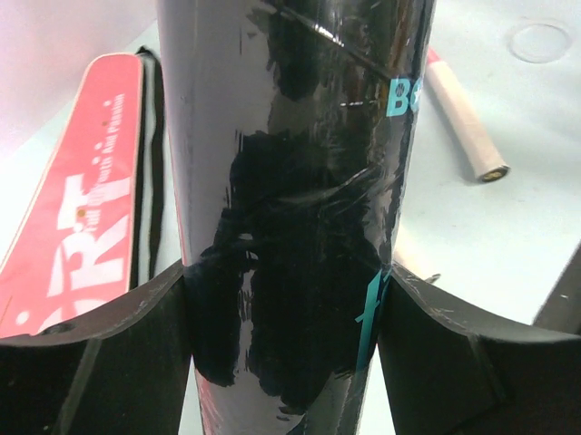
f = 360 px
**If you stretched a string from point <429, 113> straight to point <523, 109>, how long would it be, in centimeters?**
10.0 cm.

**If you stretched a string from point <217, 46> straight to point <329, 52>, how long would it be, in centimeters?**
2.3 cm.

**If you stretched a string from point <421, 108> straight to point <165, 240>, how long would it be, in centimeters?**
34.6 cm.

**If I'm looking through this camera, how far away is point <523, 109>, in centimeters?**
39.6 cm.

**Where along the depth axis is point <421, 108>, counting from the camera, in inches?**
16.6 in.

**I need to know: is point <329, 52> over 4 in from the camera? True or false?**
False.

